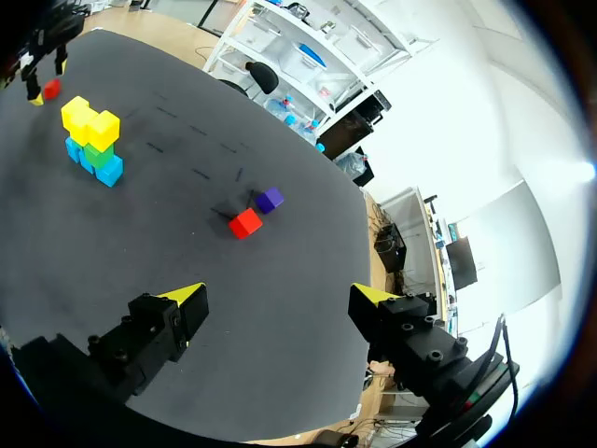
Q1. For the log: distance between the single purple cube at (269, 198) and point (450, 231) (centimetres)? Answer in a sentence.
A1. Taking depth into account, the single purple cube at (269, 198) and point (450, 231) are 311.4 cm apart.

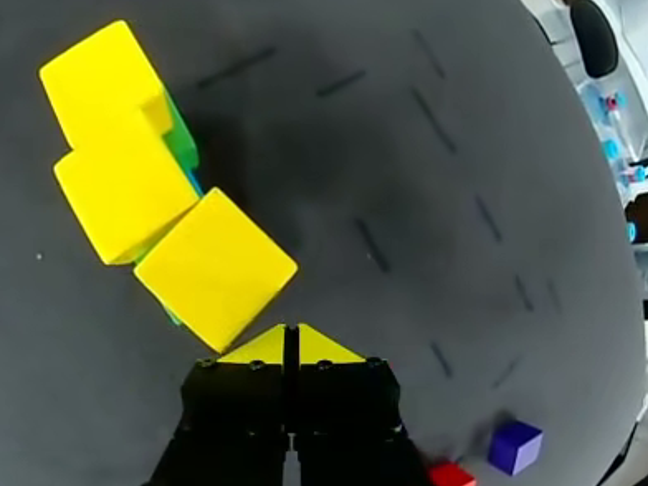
Q2. For the log: distance between point (528, 116) and the purple cube at (513, 443) (centimetres)? Answer in a sentence.
A2. Taking depth into account, point (528, 116) and the purple cube at (513, 443) are 25.8 cm apart.

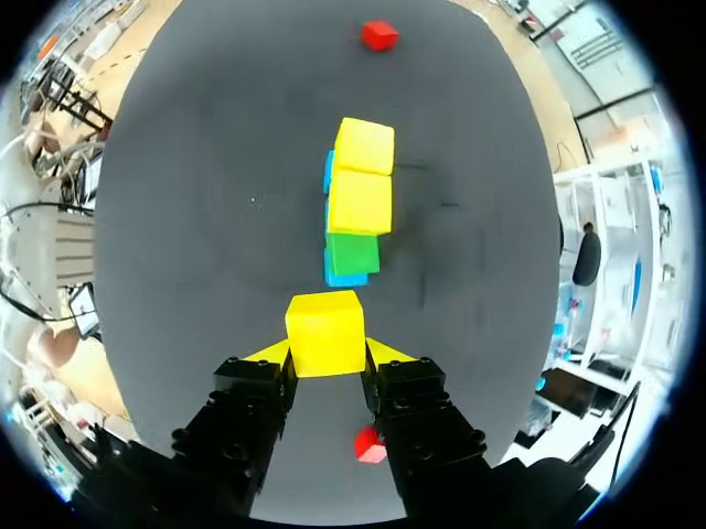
Q3. For the log: distance between the bare green cube at (351, 251) and the tabletop at (222, 165) (centimetres)? Answer in a sentence.
A3. Taking depth into account, the bare green cube at (351, 251) and the tabletop at (222, 165) are 14.7 cm apart.

